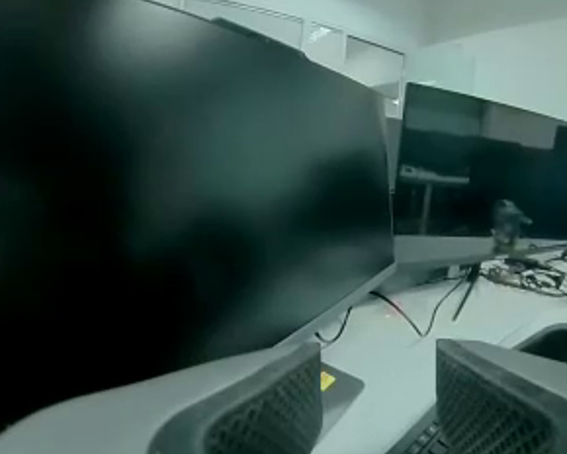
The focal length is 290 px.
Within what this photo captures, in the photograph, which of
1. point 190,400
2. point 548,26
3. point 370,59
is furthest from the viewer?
point 370,59

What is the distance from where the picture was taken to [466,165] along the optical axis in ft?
1.64

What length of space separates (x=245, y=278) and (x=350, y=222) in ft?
0.60

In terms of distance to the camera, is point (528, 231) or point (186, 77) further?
point (528, 231)

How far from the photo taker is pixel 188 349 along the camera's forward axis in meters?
0.24

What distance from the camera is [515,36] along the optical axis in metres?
2.02

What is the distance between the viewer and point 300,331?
332 mm

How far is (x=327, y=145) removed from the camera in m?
0.36

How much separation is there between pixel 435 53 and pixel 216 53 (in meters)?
3.80

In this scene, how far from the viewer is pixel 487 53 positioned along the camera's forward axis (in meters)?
2.34

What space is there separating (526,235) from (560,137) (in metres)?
0.28

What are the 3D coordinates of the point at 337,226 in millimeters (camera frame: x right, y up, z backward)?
(68, 1, -380)

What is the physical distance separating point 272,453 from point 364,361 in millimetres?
421

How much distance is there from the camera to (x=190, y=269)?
24.2 centimetres

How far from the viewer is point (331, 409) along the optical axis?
366 millimetres

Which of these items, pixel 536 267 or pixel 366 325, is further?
pixel 536 267

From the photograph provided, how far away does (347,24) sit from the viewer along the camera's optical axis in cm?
282.2

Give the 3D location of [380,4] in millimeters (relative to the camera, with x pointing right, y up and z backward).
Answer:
(988, 2670, -2832)

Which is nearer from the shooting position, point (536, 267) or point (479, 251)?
point (479, 251)

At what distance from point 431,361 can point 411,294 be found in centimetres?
24.0

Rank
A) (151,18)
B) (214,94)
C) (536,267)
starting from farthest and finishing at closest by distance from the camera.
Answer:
(536,267), (214,94), (151,18)

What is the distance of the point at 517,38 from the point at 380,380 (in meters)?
3.46

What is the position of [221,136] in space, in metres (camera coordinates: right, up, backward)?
(-0.055, 0.076, -0.255)
